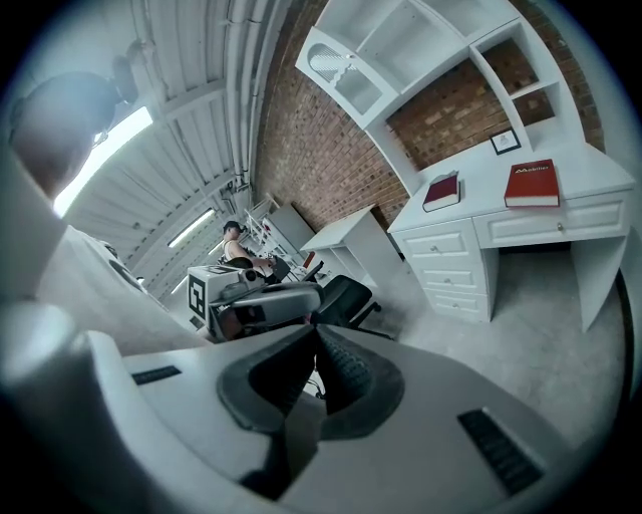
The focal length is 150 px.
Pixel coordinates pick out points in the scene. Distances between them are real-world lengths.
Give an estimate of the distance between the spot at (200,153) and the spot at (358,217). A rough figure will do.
Approximately 255cm.
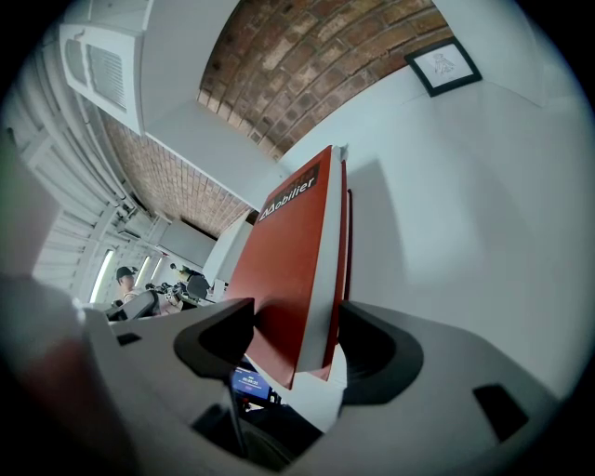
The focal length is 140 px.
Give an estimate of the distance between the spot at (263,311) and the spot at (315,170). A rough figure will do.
Approximately 15cm.
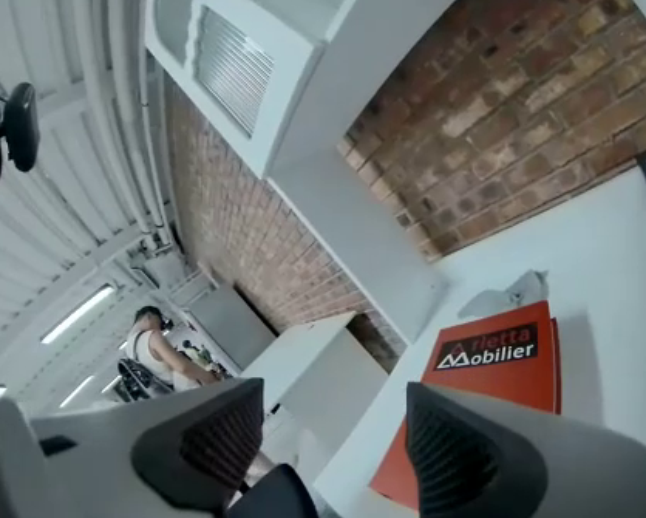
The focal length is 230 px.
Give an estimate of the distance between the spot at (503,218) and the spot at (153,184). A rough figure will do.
Approximately 248cm.
